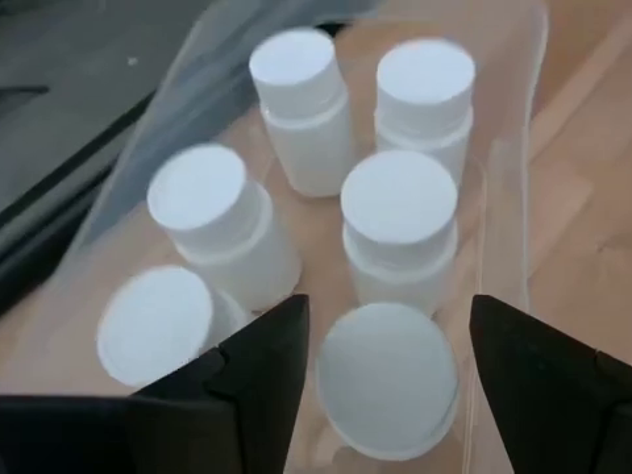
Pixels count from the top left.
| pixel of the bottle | (x=386, y=379) |
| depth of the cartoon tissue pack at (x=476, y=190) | not found |
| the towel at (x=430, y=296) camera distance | no towel visible |
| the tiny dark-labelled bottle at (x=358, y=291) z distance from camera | not in this picture |
